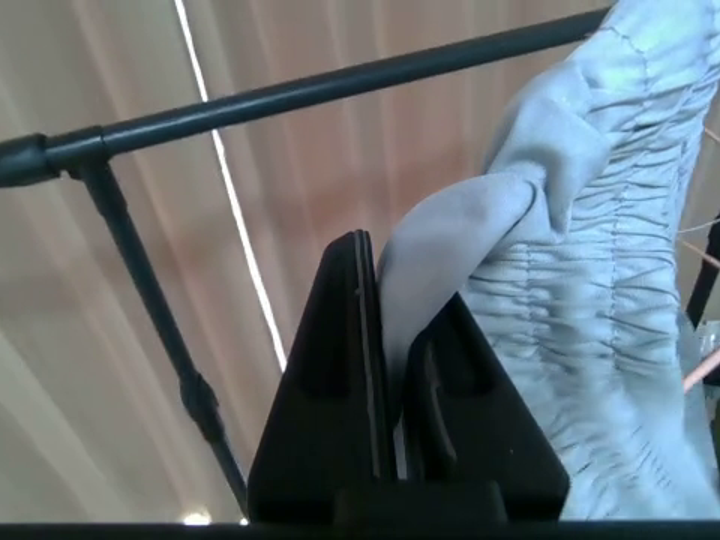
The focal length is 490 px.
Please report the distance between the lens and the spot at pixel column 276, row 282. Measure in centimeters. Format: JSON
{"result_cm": 82.9}

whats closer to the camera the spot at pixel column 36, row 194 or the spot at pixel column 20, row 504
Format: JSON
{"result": "spot at pixel column 36, row 194"}

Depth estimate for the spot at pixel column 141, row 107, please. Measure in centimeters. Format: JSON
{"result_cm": 62.0}

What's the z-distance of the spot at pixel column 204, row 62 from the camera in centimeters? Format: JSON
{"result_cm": 60.6}

